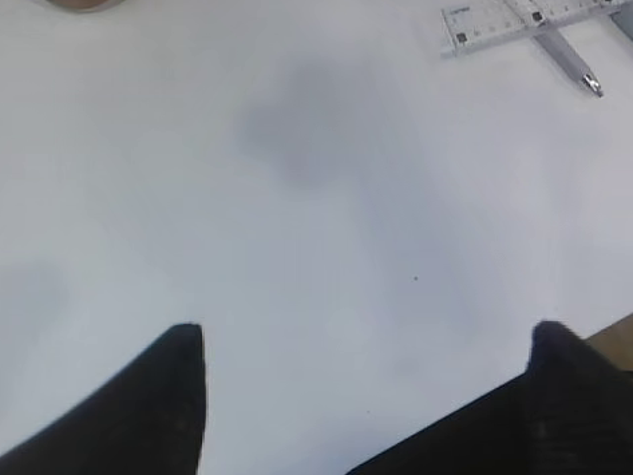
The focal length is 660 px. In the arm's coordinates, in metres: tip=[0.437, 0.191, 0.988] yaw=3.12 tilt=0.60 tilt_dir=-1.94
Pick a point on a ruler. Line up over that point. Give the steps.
Ruler: at (493, 20)
Where the gripper would land: (262, 339)
Gap right in the picture ≈ 0.126 m
Gap up in the picture ≈ 0.181 m
Picture right, in the arm's axes = (cos(yaw), sin(yaw)) = (cos(3.12), sin(3.12)) = (-1.000, 0.022)
Picture up, in the arm's axes = (-sin(yaw), cos(yaw)) = (-0.022, -1.000)
Move = gap right × picture right + gap up × picture up = 0.126 × (-1.000, 0.022) + 0.181 × (-0.022, -1.000) = (-0.130, -0.178) m
Target = tip + move = (0.437, 0.191) + (-0.130, -0.178) = (0.307, 0.013) m
Length of the move = √((-0.130)² + (-0.178)²) = 0.220 m
Lined up before the move (within 0.02 m)? 0.220 ≥ 0.02, so no
